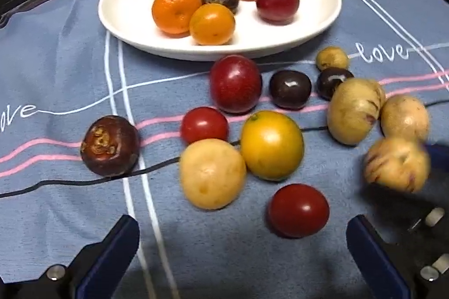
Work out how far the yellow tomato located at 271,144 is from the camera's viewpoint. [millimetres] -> Seen from the camera, the yellow tomato located at 271,144 lies at a depth of 145 millimetres.
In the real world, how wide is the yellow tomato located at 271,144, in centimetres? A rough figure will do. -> The estimated width of the yellow tomato located at 271,144 is 4 centimetres.
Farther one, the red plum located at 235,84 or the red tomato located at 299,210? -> Of the red plum located at 235,84 and the red tomato located at 299,210, the camera is farther from the red plum.
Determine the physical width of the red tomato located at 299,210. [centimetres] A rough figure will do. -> To grasp the red tomato located at 299,210, the gripper must open about 4 centimetres.
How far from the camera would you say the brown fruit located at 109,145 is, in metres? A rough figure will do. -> From the lens, the brown fruit located at 109,145 is about 0.15 metres away.
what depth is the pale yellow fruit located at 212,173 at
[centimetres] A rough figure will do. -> Relative to the camera, the pale yellow fruit located at 212,173 sits at a depth of 14 centimetres.
